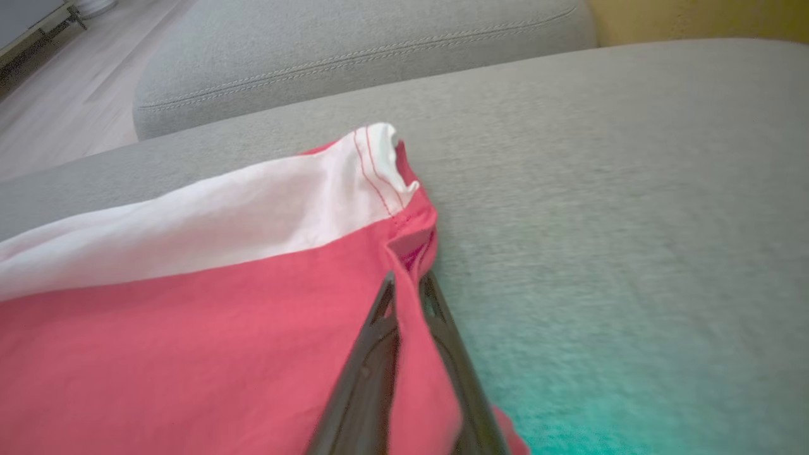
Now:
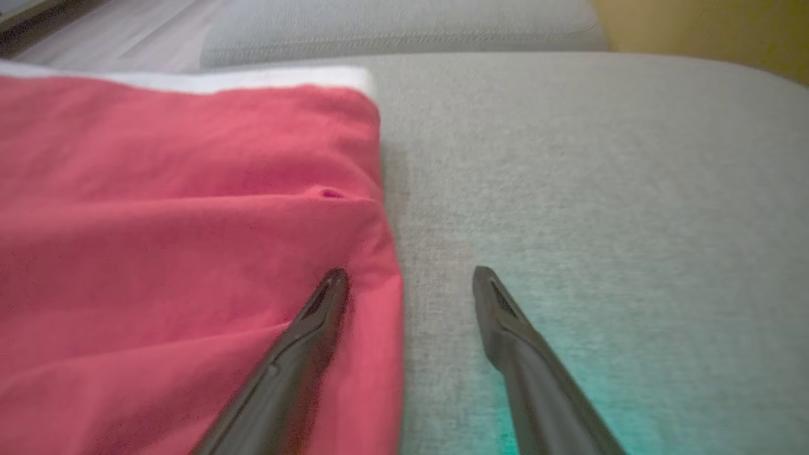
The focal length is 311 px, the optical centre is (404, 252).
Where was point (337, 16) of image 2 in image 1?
[271, 45]
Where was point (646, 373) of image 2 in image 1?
out of view
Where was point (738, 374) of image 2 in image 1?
out of view
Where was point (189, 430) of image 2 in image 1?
out of view
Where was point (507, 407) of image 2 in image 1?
out of view
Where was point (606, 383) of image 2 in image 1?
out of view
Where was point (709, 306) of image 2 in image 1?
out of view
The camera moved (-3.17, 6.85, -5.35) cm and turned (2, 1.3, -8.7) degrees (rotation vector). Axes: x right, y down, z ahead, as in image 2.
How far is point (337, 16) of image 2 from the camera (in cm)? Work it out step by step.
Same point in image 1: (271, 45)
Lens distortion: small
With the camera's turn undone = (271, 45) rotated by (-2, -1.3, 8.7) degrees = (298, 41)
Shift in x = 298 - 337 = -39 px
Pixels from centre = 298 - 404 = -106 px
Depth = (focal length * move right - pixels from centre * move ahead) / shift = (311 * (-3.17) - (-106) * (-5.35)) / (-39) = (-985.87 - 567.1) / (-39) = -1552.97 / (-39) = 39.8 cm
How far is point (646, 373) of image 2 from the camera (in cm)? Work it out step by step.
Same point in image 1: out of view, so can't triangulate
Depth: about 9.2 cm
